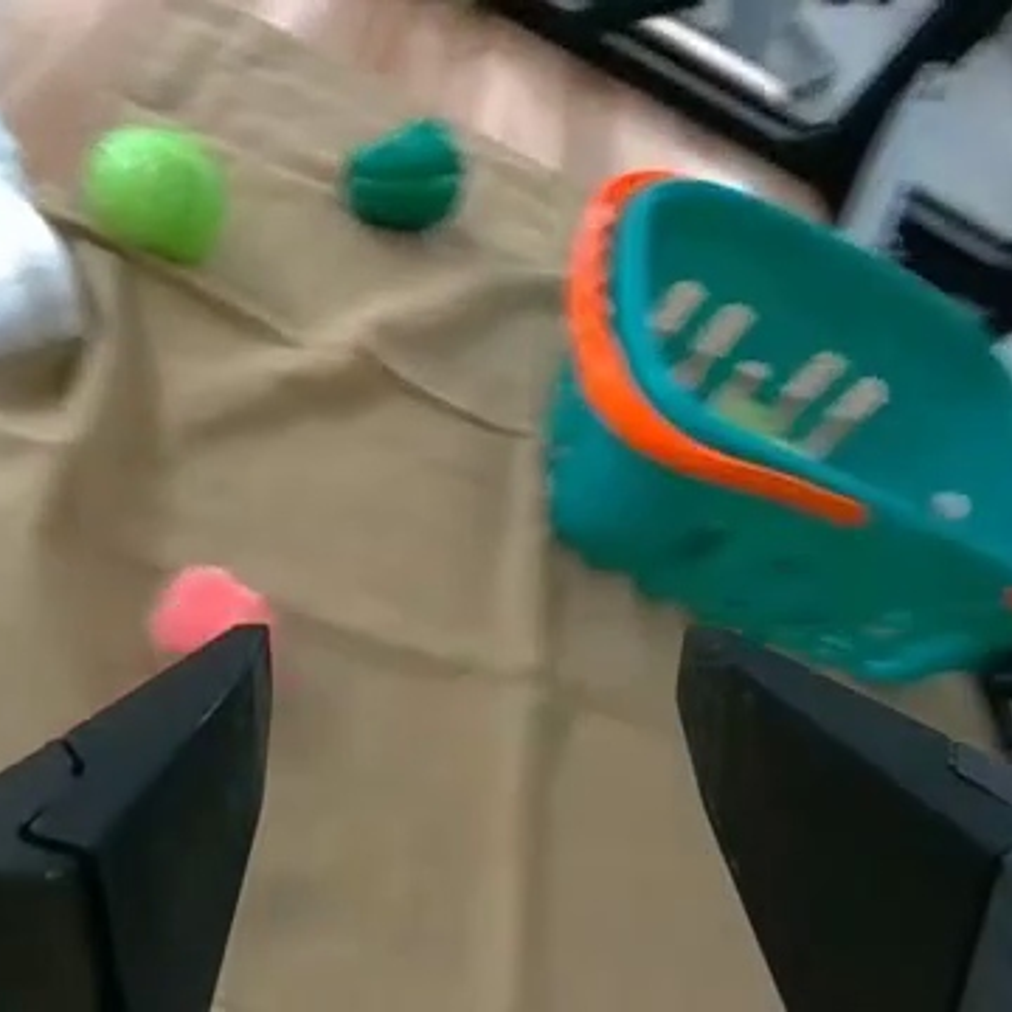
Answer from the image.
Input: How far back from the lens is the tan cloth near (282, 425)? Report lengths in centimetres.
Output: about 32.8 cm
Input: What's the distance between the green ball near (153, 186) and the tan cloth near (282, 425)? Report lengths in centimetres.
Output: about 9.6 cm
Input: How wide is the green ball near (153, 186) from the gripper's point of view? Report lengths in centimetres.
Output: about 5.1 cm
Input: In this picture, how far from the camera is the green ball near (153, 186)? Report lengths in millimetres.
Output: about 323 mm
